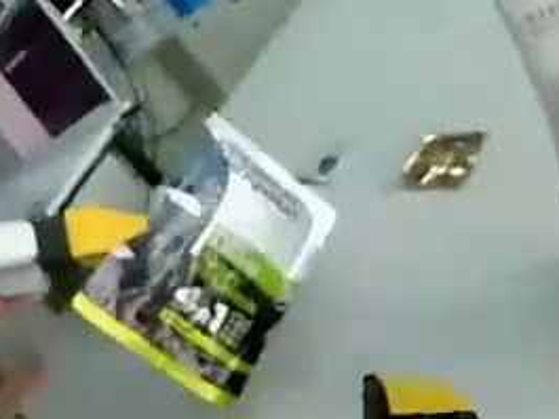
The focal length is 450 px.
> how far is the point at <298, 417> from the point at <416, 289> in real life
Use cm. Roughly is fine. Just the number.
10
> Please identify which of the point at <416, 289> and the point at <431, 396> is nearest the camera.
point at <431, 396>
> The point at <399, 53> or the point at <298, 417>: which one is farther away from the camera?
point at <399, 53>
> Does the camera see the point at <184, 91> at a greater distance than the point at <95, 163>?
Yes.
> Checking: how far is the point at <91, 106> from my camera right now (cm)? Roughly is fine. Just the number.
64
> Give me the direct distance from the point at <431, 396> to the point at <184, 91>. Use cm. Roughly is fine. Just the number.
351
